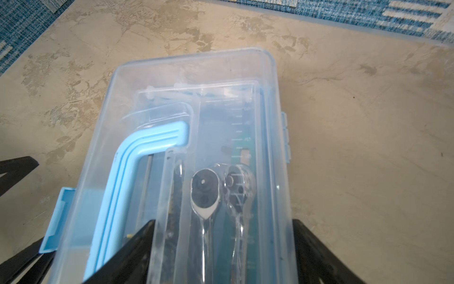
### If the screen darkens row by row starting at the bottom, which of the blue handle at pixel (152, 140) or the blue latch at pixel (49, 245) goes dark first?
The blue latch.

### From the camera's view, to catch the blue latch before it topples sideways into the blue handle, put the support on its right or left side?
Right.

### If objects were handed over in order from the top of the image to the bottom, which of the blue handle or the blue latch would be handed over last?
The blue latch.

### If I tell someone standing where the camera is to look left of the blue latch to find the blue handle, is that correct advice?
No.

